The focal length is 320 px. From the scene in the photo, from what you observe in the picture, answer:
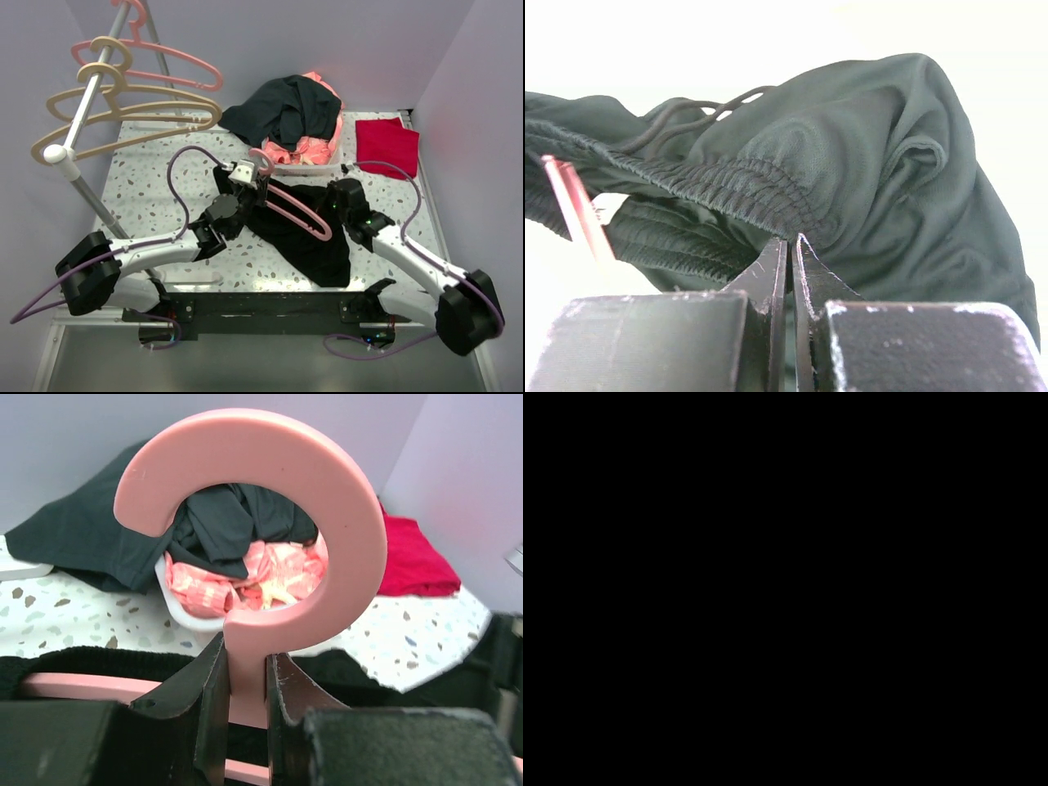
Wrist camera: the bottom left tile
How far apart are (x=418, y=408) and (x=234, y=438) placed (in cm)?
78.9

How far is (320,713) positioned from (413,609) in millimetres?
561

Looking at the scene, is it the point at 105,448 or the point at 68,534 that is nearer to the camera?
the point at 68,534

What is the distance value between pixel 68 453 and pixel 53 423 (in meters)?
0.043

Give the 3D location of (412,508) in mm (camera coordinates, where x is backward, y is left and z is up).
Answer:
(-754, -347, 200)

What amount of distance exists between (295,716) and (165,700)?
0.108ft

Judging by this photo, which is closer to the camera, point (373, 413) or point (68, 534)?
point (68, 534)

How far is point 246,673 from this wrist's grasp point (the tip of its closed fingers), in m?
0.027

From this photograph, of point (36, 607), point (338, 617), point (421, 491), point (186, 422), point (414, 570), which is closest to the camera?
point (186, 422)

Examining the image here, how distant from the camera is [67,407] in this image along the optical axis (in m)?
0.437

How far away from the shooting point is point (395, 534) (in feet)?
2.192

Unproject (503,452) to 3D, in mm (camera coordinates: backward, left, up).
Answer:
(-567, -425, 251)

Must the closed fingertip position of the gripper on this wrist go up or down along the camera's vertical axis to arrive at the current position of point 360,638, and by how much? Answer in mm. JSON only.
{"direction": "down", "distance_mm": 45}

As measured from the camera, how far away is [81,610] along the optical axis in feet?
1.383

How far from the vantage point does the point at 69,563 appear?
431 millimetres

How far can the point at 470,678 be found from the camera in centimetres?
20.7

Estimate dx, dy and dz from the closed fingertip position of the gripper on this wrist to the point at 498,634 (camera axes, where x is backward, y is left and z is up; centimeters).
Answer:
(-5.4, -15.8, -0.3)

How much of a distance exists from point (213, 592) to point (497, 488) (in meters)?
0.581

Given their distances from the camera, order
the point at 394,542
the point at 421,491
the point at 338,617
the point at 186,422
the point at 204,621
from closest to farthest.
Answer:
the point at 186,422 < the point at 338,617 < the point at 204,621 < the point at 394,542 < the point at 421,491

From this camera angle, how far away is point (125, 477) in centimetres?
8.4

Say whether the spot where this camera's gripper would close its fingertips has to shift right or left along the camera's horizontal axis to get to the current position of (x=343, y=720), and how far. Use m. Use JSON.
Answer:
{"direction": "right", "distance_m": 0.016}

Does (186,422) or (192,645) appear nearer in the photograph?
(186,422)

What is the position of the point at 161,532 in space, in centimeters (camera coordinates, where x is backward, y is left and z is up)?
(-9.6, 3.2, 1.8)

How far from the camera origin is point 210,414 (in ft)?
0.240

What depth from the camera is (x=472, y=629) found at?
21.04 inches

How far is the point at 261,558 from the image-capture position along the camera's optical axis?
44.8 centimetres
